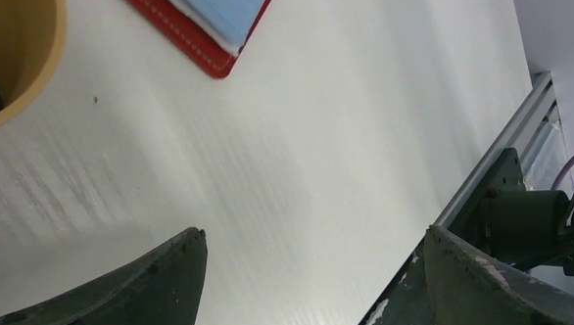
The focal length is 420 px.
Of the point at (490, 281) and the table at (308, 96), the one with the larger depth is the table at (308, 96).
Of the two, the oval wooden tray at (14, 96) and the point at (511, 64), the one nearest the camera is the oval wooden tray at (14, 96).
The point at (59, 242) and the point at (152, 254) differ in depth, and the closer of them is the point at (152, 254).
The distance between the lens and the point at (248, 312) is 20 cm.
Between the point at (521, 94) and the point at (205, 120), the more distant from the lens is the point at (521, 94).
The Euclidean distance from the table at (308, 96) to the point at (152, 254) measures 14 cm.
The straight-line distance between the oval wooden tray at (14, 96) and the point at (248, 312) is 13 cm.
